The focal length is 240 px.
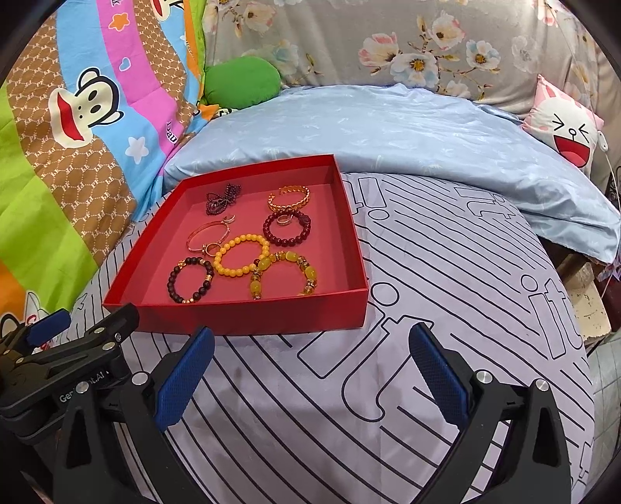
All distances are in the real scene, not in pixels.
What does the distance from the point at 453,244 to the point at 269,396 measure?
9.36 inches

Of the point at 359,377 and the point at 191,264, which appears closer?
the point at 359,377

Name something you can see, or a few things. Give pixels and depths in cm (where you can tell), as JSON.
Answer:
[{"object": "pink-and-white laughing-face cushion", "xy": [562, 125]}, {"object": "grey floral fabric", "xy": [388, 43]}, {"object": "light blue patterned pillow", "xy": [388, 128], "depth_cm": 43.9}]

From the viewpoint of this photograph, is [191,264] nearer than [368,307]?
No

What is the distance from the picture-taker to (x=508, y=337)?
0.494 feet

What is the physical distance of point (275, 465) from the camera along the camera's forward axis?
0.116 meters

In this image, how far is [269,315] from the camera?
0.535 feet

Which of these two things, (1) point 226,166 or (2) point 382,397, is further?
(1) point 226,166

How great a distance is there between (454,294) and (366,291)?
0.108 m

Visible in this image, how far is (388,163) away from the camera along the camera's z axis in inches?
13.59

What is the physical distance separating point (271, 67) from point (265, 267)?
1.062 m

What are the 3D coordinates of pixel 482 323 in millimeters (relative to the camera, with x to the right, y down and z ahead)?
(149, 55, 166)

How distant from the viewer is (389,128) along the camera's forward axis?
438 millimetres

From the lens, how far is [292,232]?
0.908 ft

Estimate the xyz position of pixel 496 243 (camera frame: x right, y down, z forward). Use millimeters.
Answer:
(225, -21, 229)

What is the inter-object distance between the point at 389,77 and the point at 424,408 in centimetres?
116.5

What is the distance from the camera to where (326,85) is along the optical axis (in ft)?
2.914

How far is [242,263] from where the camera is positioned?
0.250 m
